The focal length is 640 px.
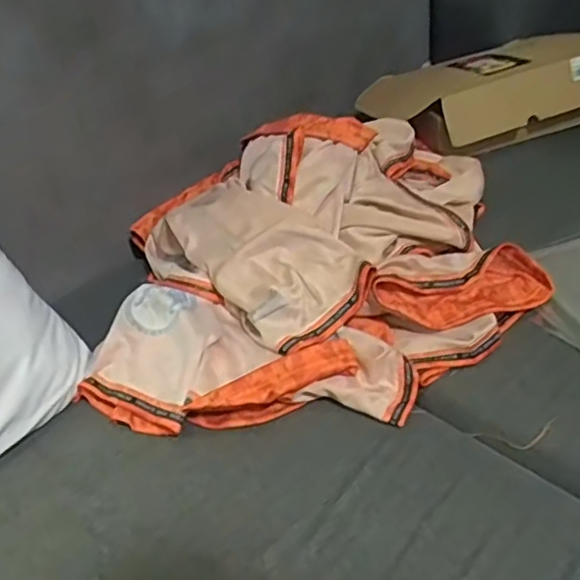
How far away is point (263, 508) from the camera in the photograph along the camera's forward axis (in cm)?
51.1

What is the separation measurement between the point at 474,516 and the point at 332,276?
0.896 feet

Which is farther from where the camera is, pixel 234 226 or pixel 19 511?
pixel 234 226

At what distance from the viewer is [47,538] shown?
0.51 metres

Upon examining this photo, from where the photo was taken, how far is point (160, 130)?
2.811 feet

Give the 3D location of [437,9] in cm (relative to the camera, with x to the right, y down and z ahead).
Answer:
(27.9, -53.0, 119.1)

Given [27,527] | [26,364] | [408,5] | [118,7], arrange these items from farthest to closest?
[408,5]
[118,7]
[26,364]
[27,527]

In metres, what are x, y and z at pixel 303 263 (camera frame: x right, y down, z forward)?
(0.014, -0.027, 0.660)

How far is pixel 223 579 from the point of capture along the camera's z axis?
0.47 metres

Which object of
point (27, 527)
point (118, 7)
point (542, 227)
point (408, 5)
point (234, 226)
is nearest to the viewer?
point (27, 527)

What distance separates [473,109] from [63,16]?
589 millimetres

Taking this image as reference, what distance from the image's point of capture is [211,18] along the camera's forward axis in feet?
2.78

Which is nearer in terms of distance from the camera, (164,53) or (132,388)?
(132,388)

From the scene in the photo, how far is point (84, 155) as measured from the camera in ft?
2.54

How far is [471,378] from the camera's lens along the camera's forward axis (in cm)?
60.0

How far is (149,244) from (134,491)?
349 mm

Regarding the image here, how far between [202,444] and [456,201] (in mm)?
423

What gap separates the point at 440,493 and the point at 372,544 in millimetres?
72

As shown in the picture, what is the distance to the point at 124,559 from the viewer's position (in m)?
0.49

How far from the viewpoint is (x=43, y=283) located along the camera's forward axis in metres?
0.72

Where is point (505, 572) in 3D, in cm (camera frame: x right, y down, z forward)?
(15.1, 19.7, 44.1)

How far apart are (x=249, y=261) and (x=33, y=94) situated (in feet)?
0.99

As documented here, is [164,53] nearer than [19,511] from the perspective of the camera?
No
